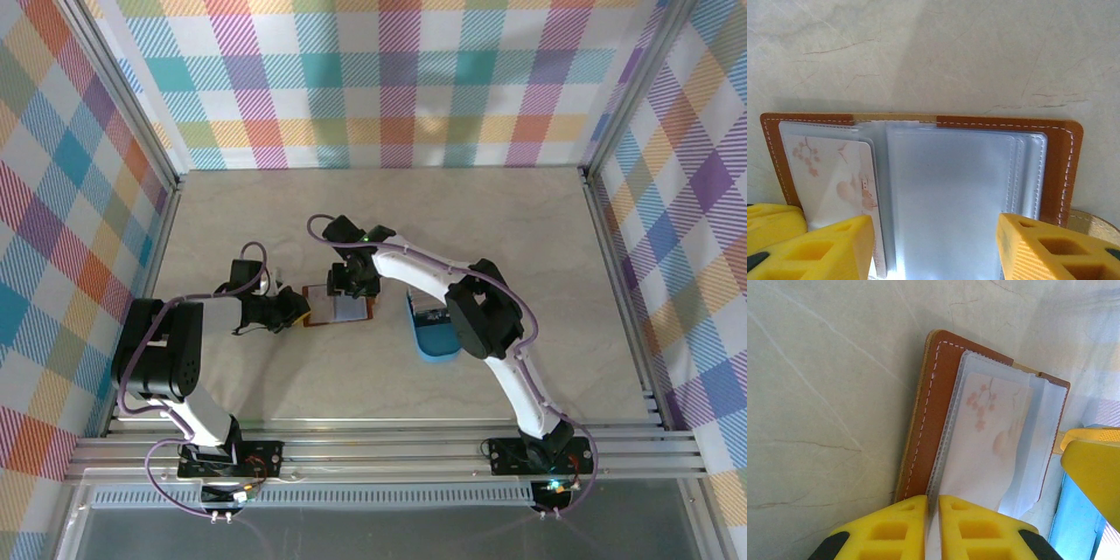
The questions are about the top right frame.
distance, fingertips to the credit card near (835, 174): 2.4in
